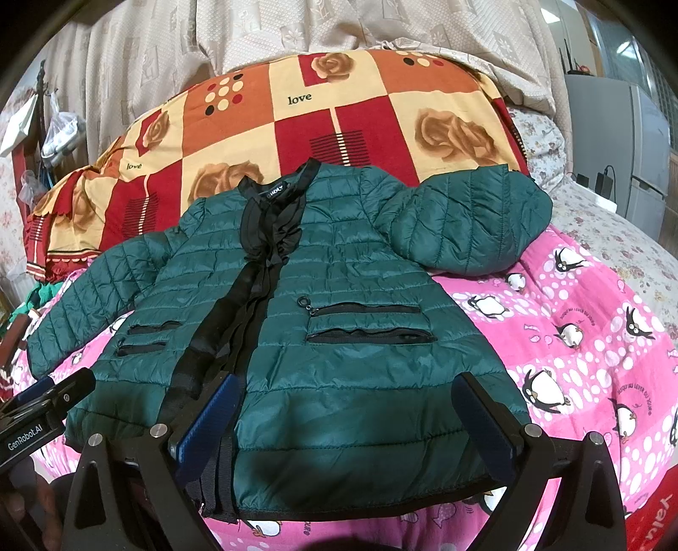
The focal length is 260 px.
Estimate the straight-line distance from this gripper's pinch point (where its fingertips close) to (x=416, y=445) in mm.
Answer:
71

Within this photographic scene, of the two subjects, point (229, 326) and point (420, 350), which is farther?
point (229, 326)

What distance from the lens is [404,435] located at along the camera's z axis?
145 mm

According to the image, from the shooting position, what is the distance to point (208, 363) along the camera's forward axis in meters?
0.209

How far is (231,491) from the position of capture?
0.398 feet

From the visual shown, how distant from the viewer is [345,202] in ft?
1.454

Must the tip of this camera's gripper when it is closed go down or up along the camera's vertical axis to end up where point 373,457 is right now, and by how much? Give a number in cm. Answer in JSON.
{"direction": "down", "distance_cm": 5.7}

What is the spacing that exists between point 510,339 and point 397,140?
44.6 centimetres

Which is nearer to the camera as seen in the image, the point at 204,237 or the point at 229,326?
the point at 229,326

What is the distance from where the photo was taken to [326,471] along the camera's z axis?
130mm

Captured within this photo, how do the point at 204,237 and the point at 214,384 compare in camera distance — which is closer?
the point at 214,384

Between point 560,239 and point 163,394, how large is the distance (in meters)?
0.527

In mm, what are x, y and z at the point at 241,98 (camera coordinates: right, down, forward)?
(-252, -508, 475)

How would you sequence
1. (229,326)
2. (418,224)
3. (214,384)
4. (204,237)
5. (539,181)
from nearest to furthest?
1. (214,384)
2. (229,326)
3. (418,224)
4. (204,237)
5. (539,181)

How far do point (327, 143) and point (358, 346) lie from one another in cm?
46.4

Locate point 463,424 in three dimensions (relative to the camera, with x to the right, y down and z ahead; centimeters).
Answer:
(5.1, 5.2, 9.3)

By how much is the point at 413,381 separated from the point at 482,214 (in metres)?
0.261

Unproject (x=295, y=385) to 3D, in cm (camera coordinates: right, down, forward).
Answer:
(-3.4, 6.2, 18.2)

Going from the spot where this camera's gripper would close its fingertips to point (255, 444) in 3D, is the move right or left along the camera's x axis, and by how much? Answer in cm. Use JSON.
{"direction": "left", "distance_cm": 5.7}

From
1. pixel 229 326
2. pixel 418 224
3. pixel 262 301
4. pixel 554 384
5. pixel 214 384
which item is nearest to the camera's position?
pixel 214 384

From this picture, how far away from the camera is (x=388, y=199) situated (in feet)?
1.424

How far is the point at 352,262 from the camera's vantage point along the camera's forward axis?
37.9cm

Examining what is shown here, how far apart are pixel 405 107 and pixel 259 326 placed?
0.542m

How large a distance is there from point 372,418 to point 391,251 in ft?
0.942

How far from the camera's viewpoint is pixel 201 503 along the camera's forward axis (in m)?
0.116

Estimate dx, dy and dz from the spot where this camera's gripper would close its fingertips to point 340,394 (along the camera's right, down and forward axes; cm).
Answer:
(-0.2, 2.8, 4.3)

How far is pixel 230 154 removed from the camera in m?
0.501
